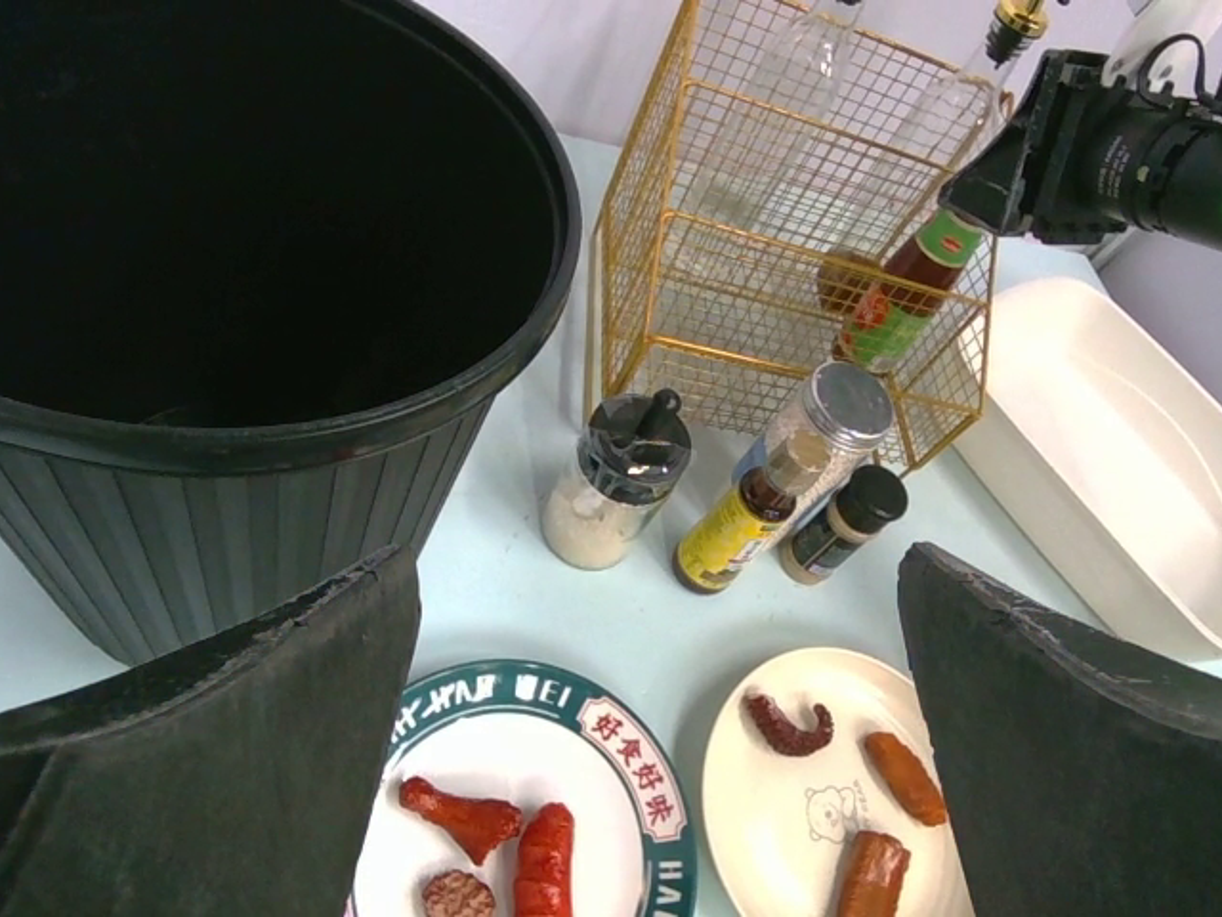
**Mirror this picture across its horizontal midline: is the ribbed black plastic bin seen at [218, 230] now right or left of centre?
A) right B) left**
B)

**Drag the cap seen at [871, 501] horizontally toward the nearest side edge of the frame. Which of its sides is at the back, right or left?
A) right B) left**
B)

